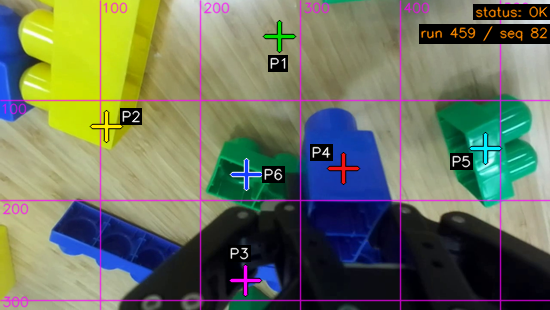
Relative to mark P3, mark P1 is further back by 6.1 centimeters.
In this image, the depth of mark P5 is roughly 17.7 centimeters.
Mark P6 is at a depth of 21.7 centimeters.
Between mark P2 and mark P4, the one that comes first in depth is mark P4.
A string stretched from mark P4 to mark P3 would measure 6.2 centimeters.
